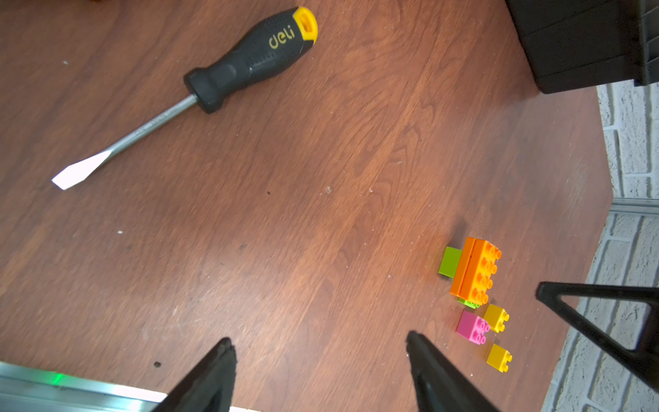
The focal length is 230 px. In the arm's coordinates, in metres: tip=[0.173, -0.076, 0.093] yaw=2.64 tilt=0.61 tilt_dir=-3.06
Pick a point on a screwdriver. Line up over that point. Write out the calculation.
Screwdriver: pixel (282, 37)
Where the gripper would land: (263, 265)
Offset right in the picture ≈ 0.011 m
Offset up in the picture ≈ 0.138 m
Picture right, in the arm's axes = (cos(yaw), sin(yaw)) = (cos(2.64), sin(2.64)) = (-0.877, 0.481)
Picture up, in the arm's axes = (-sin(yaw), cos(yaw)) = (-0.481, -0.877)
Move = offset right × picture right + offset up × picture up = 0.011 × (-0.877, 0.481) + 0.138 × (-0.481, -0.877) = (-0.076, -0.116) m
New position = tip + move = (0.173, -0.076) + (-0.076, -0.116) = (0.097, -0.192) m
Length of the move = √((-0.076)² + (-0.116)²) = 0.139 m
Already lined up (within 0.02 m)? 0.139 ≥ 0.02, so no
